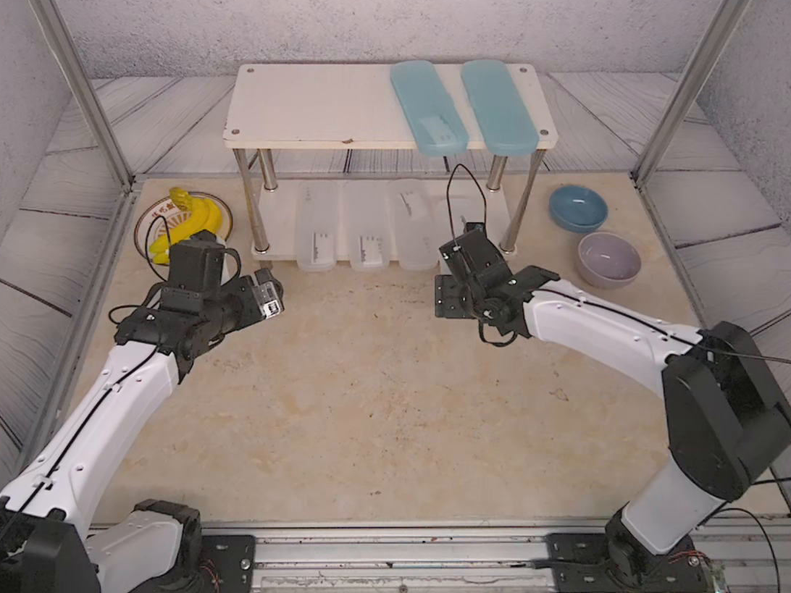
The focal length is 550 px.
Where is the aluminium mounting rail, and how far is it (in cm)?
(516, 575), 74.4 cm
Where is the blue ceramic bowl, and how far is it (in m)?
(576, 208), 1.148 m
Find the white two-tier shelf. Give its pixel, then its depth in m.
(334, 173), 1.272 m
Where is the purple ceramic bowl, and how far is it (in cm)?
(608, 261), 105.1 cm
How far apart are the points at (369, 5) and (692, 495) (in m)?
0.842
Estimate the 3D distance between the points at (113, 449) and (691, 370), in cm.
50.1
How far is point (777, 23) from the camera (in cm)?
87.6
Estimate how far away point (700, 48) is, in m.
1.022
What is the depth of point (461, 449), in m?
0.855
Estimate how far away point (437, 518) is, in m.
0.796
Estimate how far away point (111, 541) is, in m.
0.540
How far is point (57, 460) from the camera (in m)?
0.444
